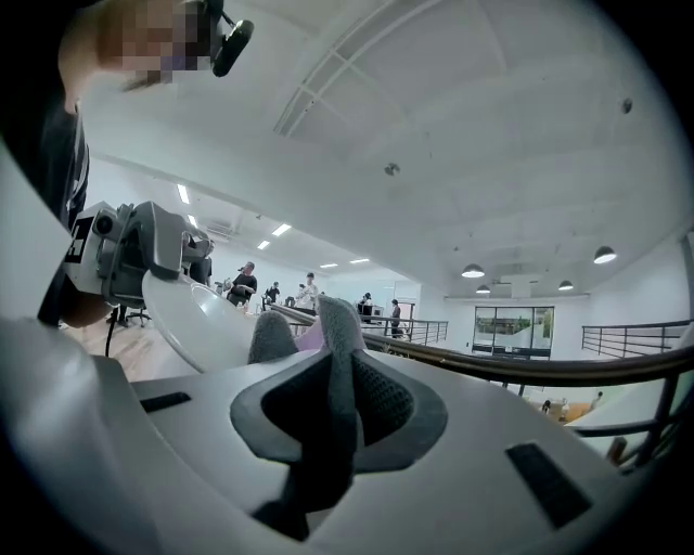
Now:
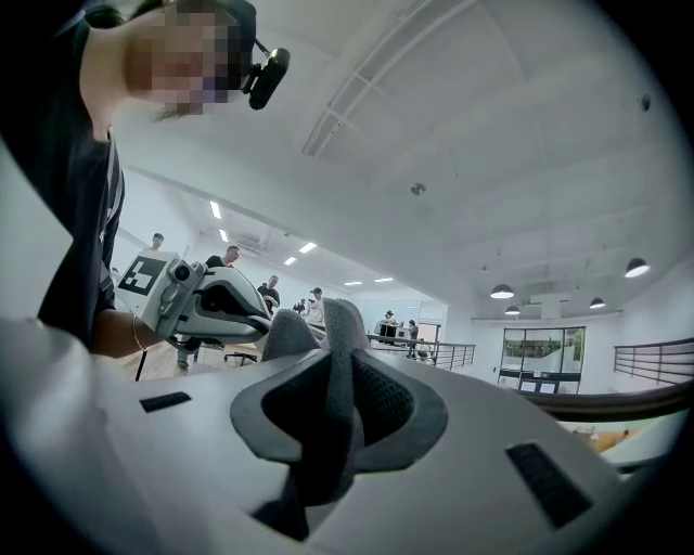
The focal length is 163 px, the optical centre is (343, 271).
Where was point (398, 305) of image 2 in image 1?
[374, 285]
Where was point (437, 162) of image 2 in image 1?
[412, 143]
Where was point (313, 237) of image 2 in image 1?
[286, 219]
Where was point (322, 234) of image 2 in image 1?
[294, 215]
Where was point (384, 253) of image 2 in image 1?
[358, 233]
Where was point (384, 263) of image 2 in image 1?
[358, 244]
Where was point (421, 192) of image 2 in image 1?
[395, 172]
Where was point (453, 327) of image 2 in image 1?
[427, 305]
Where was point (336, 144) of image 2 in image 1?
[310, 122]
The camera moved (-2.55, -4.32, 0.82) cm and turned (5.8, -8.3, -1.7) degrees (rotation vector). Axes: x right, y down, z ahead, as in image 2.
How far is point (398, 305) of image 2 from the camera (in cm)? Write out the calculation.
In image 1: (374, 285)
Lens distortion: small
Corrected for the turn = (374, 285) rotated by (-5.8, 8.3, 1.7) degrees = (399, 304)
Parallax in x = 399 − 398 = 1 px, too small to triangulate
Estimated depth ≈ 544.7 cm
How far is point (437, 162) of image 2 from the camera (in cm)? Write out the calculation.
In image 1: (412, 143)
Lens distortion: too large to triangulate
Estimated depth ≈ 206.9 cm
